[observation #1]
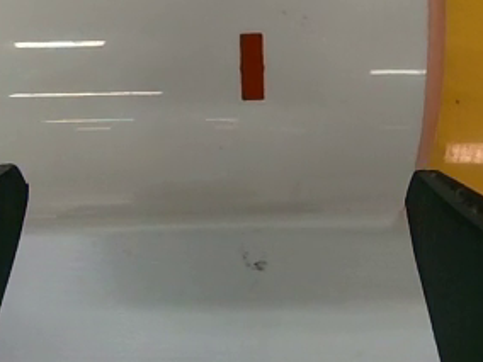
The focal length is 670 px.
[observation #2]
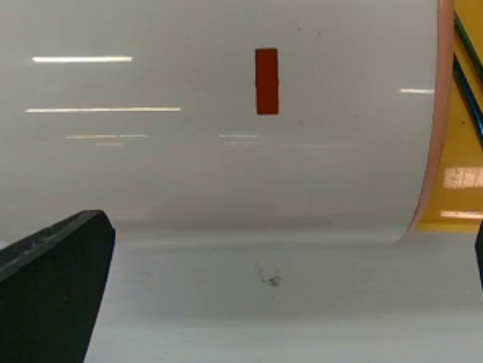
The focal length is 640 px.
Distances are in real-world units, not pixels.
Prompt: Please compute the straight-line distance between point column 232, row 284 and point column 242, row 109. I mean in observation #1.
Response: 243 mm

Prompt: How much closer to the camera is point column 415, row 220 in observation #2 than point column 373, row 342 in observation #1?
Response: 199 mm

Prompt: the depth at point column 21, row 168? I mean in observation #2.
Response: 217 mm

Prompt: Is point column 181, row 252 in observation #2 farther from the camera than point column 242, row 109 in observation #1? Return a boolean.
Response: true

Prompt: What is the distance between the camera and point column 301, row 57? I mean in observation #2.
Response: 203 mm

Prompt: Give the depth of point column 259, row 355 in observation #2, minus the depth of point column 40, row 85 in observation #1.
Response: 221 mm

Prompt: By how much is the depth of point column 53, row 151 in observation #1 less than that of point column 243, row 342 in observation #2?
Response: 211 mm

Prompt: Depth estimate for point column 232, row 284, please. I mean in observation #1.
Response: 444 mm

